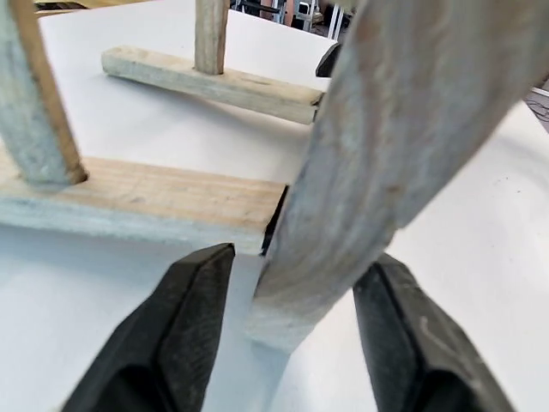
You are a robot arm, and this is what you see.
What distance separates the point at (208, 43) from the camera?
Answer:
21.7 cm
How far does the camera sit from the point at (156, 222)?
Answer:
10.0 cm
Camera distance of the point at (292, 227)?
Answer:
6.7 cm
